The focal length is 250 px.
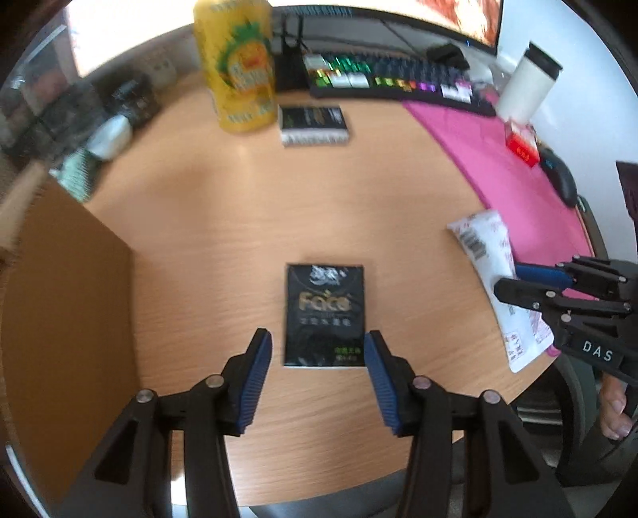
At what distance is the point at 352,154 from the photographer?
20.3 centimetres

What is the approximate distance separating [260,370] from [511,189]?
0.978ft

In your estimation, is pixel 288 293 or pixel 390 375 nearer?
pixel 390 375

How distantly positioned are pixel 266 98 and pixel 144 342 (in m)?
0.23

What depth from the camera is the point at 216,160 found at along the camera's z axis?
7.85 inches

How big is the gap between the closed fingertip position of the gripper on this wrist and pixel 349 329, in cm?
2.0

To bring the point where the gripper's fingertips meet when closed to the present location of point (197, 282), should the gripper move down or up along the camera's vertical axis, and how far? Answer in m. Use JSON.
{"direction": "up", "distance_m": 0.025}

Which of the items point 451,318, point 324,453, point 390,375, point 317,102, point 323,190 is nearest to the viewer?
point 390,375

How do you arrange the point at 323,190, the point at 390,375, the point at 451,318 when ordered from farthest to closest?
the point at 323,190 → the point at 451,318 → the point at 390,375

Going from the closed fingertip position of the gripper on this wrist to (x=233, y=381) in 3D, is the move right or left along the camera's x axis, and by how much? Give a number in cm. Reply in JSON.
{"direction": "left", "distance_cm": 3.0}

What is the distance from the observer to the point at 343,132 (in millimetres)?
200

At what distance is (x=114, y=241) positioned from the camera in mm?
131

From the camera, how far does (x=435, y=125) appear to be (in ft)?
0.75

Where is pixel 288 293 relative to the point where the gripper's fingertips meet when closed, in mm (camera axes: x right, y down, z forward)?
(-17, -20, 13)

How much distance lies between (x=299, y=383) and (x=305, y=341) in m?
0.03

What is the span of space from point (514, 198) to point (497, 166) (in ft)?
0.15

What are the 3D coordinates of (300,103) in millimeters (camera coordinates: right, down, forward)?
(-20, -189, 233)

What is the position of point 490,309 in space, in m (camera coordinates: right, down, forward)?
(0.136, 0.032, 0.156)

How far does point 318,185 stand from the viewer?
0.19m

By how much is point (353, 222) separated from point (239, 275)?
9.0cm

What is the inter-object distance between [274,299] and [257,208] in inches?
2.88

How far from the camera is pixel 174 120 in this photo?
8.98 inches

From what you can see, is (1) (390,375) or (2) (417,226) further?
(2) (417,226)

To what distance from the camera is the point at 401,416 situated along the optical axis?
6.2 centimetres

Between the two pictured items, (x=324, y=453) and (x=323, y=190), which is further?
(x=323, y=190)

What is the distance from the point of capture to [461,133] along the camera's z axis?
0.23 m

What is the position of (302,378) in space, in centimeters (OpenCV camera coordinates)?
(-0.9, 6.8, 14.0)
